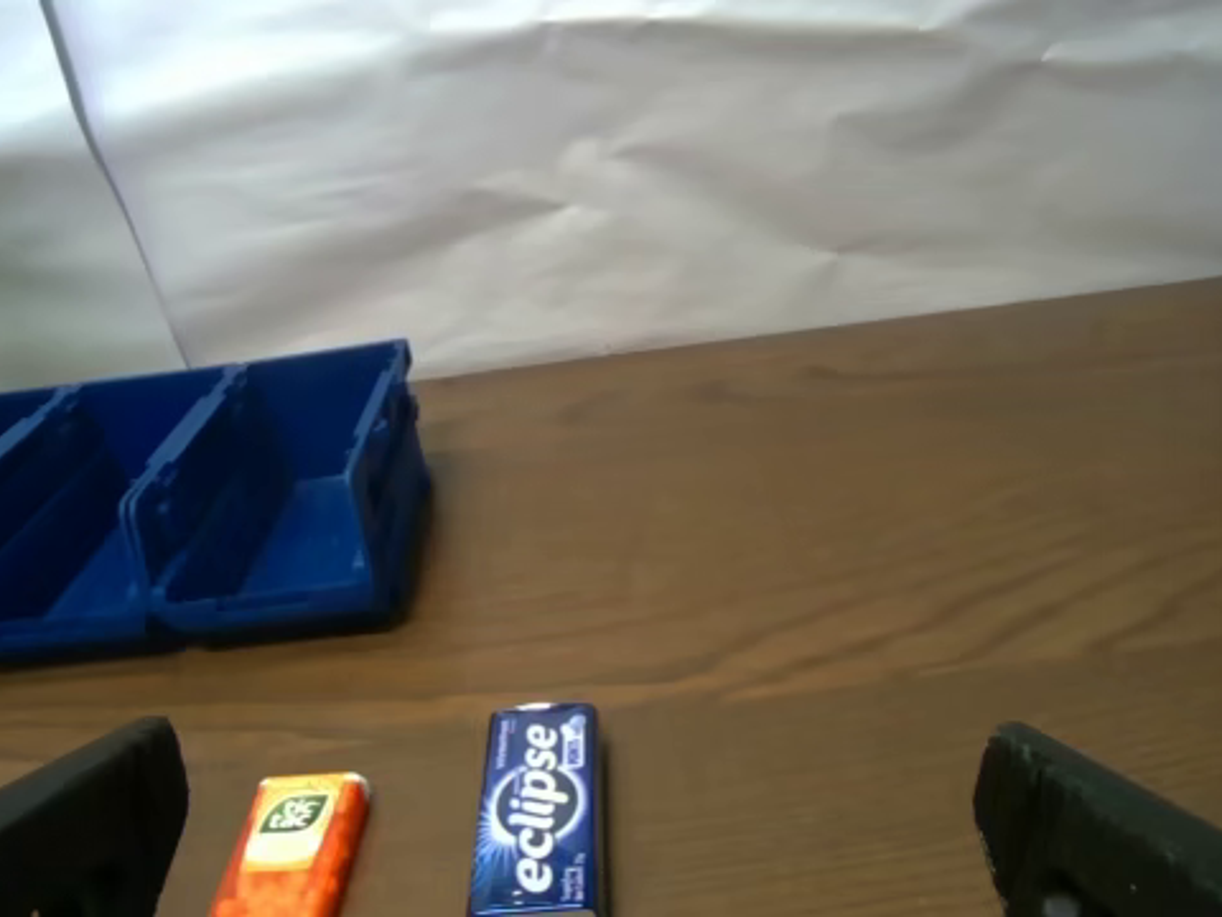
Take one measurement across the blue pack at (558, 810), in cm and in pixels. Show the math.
Real span ≈ 3.9 cm
Endpoints: (479, 810), (602, 810)
Apparent span = 602 − 479 = 123 px
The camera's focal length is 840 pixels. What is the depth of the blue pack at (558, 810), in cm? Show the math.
Distance = focal length × real span / apparent span = 840 × 3.9 / 123 = 26.6 cm
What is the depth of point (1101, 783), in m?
0.080
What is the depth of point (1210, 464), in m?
0.419
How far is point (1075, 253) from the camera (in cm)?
60.1
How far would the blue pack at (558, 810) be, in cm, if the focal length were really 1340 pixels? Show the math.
Distance = focal length × real span / apparent span = 1340 × 3.9 / 123 = 42.5 cm
